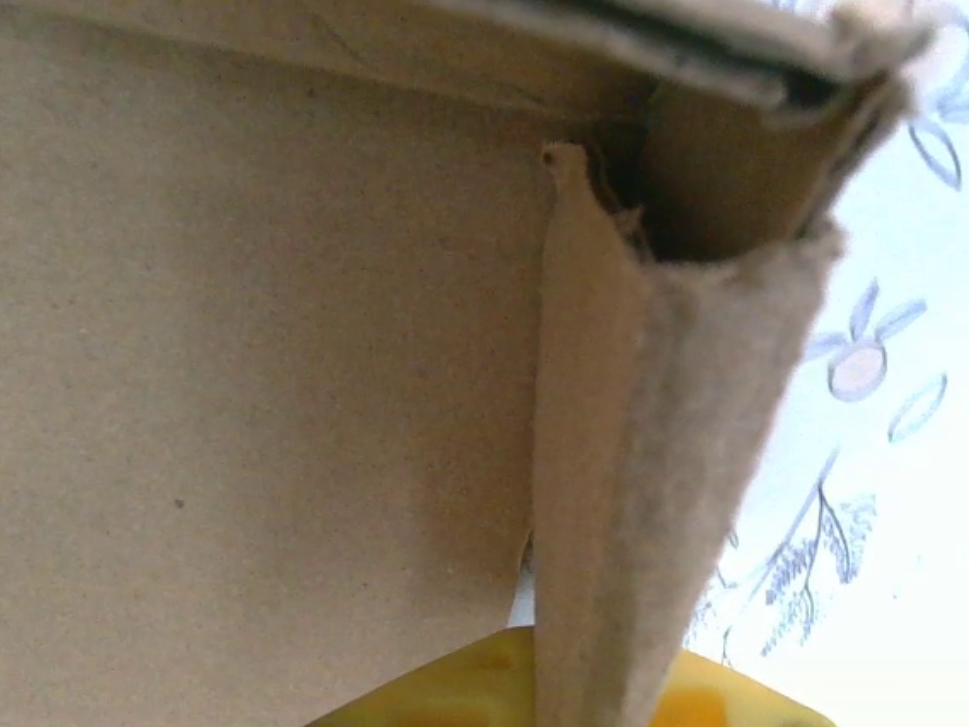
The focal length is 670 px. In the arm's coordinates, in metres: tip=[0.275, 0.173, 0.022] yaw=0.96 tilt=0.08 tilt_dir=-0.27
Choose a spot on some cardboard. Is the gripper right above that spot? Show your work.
Cardboard: pixel (309, 372)
Where the gripper would land: (555, 598)
Gap right in the picture ≈ -0.031 m
Gap up in the picture ≈ 0.039 m
Picture right, in the arm's axes = (cos(yaw), sin(yaw)) = (cos(0.96), sin(0.96)) = (0.574, 0.819)
Picture up, in the arm's axes = (-sin(yaw), cos(yaw)) = (-0.819, 0.574)
Move = gap right * picture right + gap up * picture up = -0.031 * (0.574, 0.819) + 0.039 * (-0.819, 0.574) = (-0.050, -0.003) m
Goal = tip + move = (0.275, 0.173) + (-0.050, -0.003) = (0.225, 0.170) m
Distance to move = sqrt((-0.050)^2 + (-0.003)^2) = 0.050 m
Lined up (within 0.02 m)? 0.050 >= 0.02, so no
